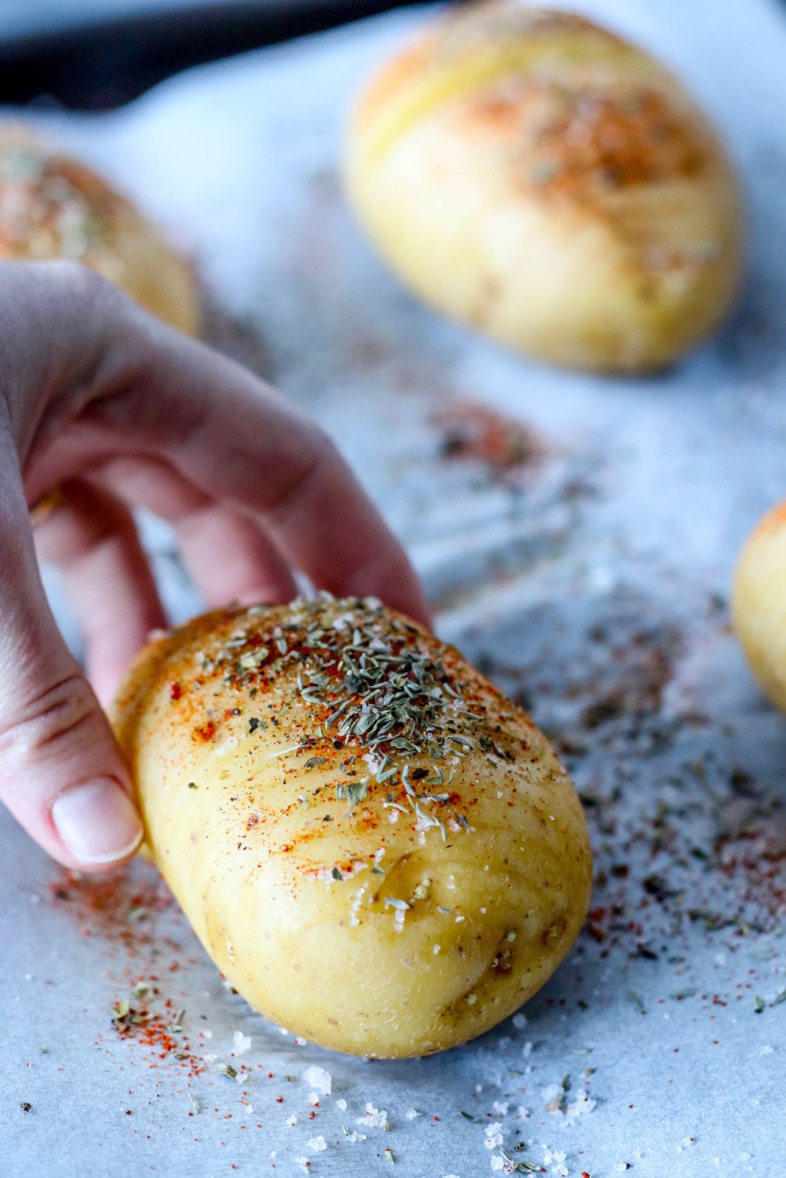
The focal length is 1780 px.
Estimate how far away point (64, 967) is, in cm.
29.7
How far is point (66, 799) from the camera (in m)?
0.278
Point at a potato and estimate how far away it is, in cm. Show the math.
Pixel: (356, 822)
Edges: (161, 639), (530, 995)
Apparent span = sqrt((530 - 161)^2 + (995 - 639)^2) = 513 px
True span: about 7.8 cm
Distance from the camera = focal length * true span / apparent span = 1780 * 7.8 / 513 = 27.1 cm
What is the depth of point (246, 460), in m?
0.336
